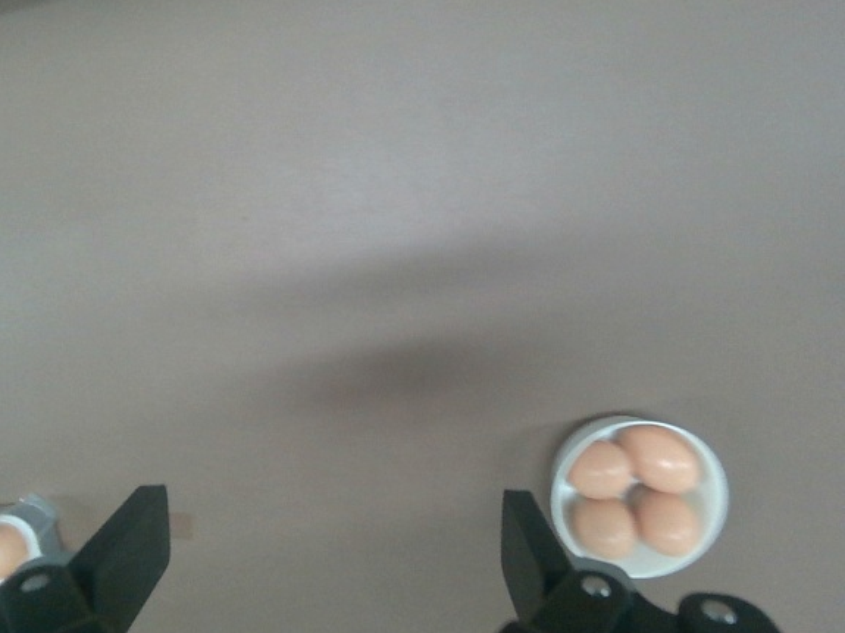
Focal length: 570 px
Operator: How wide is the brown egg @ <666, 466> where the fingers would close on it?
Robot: 1.6 inches
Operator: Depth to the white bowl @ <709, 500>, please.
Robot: 16.1 inches
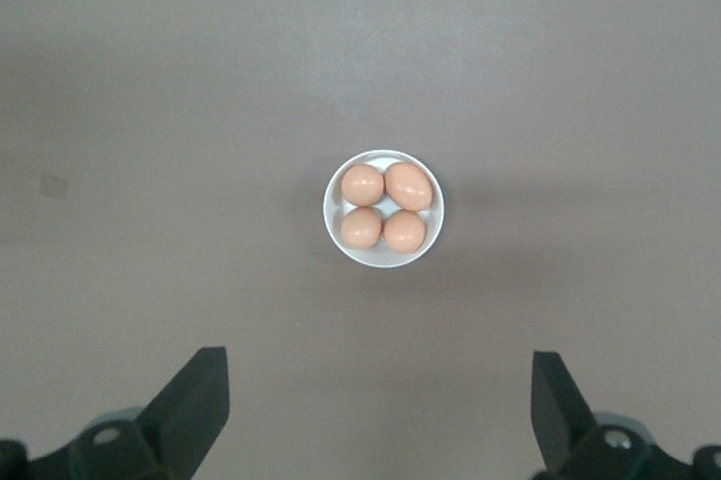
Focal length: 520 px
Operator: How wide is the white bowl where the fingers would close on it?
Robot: 4.7 inches
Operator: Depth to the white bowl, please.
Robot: 20.5 inches
